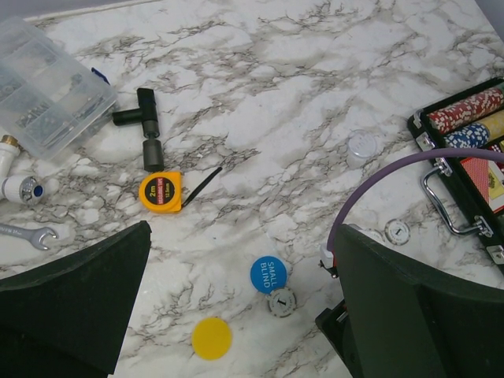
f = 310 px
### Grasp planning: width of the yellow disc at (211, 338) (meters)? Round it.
0.05 m.

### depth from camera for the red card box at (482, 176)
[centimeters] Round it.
48 cm.

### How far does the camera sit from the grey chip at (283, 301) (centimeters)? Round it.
41 cm.

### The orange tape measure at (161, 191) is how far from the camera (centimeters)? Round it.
42 cm.

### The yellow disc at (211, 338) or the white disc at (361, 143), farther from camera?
The white disc.

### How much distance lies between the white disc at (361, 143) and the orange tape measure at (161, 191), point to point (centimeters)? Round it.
32 cm.

